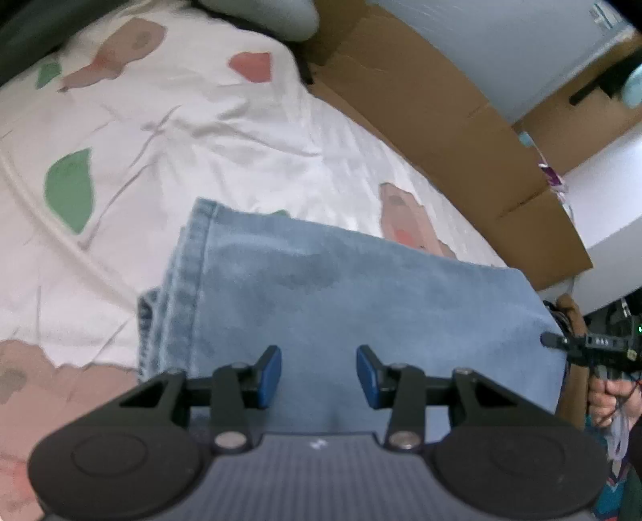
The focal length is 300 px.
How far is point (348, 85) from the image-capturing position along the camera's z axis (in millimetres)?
521

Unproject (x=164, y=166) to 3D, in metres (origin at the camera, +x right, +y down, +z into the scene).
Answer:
(-0.140, -0.103, 0.223)

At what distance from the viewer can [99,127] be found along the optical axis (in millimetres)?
187

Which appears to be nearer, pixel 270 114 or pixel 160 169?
pixel 160 169

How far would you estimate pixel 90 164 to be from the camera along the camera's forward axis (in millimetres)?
176

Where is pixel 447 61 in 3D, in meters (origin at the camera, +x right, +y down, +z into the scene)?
(0.240, -0.418, 0.406)

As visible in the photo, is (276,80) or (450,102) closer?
(276,80)

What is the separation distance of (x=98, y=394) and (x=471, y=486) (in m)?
0.202

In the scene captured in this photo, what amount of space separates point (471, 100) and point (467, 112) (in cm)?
2.7

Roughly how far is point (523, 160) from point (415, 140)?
23.7 centimetres

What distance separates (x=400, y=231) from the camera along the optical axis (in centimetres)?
38.3

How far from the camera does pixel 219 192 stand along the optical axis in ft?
0.820

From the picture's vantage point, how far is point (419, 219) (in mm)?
423

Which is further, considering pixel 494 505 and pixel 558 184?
pixel 558 184

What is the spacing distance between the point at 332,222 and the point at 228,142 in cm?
14.2

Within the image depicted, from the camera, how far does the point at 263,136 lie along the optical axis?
305 millimetres

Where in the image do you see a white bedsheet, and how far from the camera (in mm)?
[169, 132], 232 mm

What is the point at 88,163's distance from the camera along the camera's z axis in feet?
0.571
